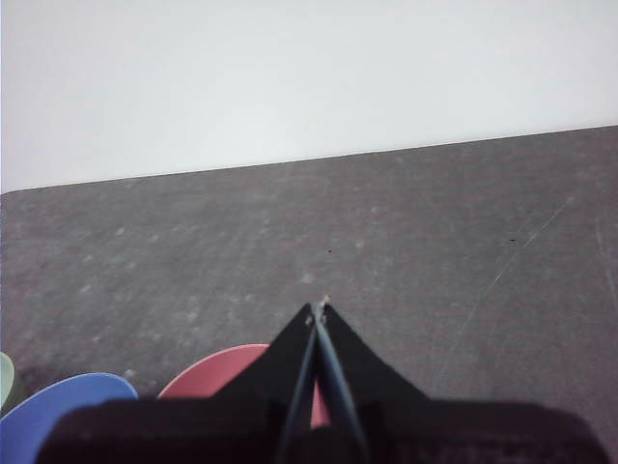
Which one is more distant from the lens: the red bowl at x=218, y=372 or the surface at x=153, y=94? the surface at x=153, y=94
What's the additional depth of the surface at x=50, y=242 compared with the surface at x=274, y=387? Round it. roughly 63 cm
In three-dimensional space, how far apart are the surface at x=50, y=242 and the surface at x=153, y=94? Round it. roughly 30 cm
Distance of the surface at x=463, y=18 from the lens? Round it. roughly 65 cm
How far does the camera sit from the surface at x=4, y=72? Round it. roughly 77 cm
What's the depth of the surface at x=269, y=279 in this frame? Round it. roughly 54 cm
How far is the surface at x=101, y=242 from me, looking through this camera? Round it. roughly 69 cm
The red bowl at x=218, y=372 from the surface at x=269, y=279, distance? Round it. roughly 19 cm
